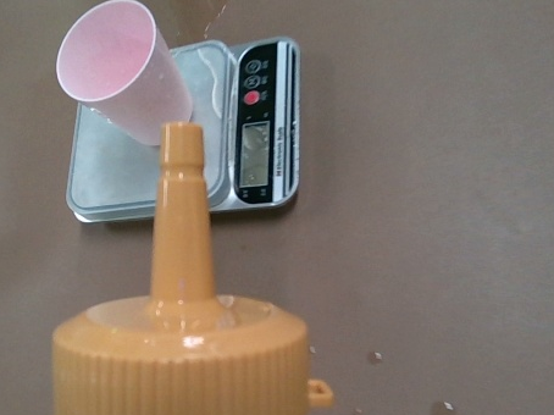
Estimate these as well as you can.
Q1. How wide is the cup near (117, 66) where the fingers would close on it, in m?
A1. I'd say 0.07 m.

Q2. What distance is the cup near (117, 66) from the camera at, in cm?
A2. The cup near (117, 66) sits about 34 cm away.

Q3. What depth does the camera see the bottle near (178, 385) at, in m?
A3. Its depth is about 0.08 m.

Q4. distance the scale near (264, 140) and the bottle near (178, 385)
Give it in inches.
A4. Straight line: 13 in.

